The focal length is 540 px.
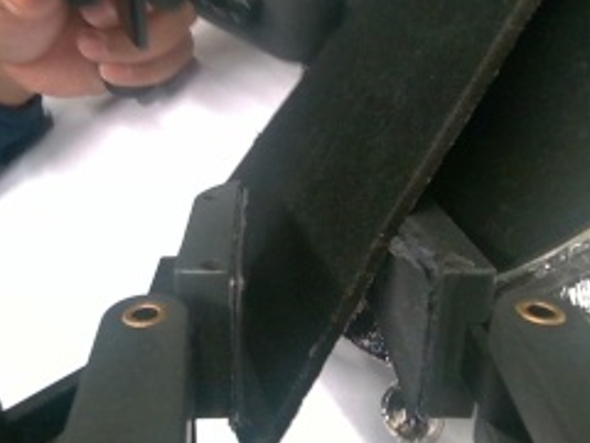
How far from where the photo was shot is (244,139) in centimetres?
20.1

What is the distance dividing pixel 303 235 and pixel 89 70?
0.586 ft

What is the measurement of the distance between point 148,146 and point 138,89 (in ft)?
0.141

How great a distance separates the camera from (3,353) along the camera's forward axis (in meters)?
0.197

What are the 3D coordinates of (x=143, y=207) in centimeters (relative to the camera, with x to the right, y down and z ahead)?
(-5.9, -0.5, 20.6)

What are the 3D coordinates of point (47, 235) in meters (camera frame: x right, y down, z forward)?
(-0.108, 0.006, 0.227)

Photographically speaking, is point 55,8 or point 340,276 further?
point 55,8

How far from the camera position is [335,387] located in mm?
134

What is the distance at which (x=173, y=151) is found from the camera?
0.714 feet

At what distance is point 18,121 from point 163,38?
0.104 m

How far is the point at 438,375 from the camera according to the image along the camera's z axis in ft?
0.243

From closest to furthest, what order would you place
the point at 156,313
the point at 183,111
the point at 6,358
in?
the point at 156,313 → the point at 6,358 → the point at 183,111

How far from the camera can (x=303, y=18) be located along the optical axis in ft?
0.420

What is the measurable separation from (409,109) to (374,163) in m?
0.011

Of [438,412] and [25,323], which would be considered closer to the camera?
[438,412]

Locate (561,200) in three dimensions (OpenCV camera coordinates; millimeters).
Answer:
(48, -4, 99)

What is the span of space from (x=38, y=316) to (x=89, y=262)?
1.10 inches

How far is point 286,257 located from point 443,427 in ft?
0.178

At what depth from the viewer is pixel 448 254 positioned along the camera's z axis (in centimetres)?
7.4

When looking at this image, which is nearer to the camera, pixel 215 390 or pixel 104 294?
pixel 215 390

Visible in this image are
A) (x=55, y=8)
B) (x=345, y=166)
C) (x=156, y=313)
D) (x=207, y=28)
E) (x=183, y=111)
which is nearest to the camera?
(x=156, y=313)

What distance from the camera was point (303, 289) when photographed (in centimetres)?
8.8

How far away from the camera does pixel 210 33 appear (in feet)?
0.841
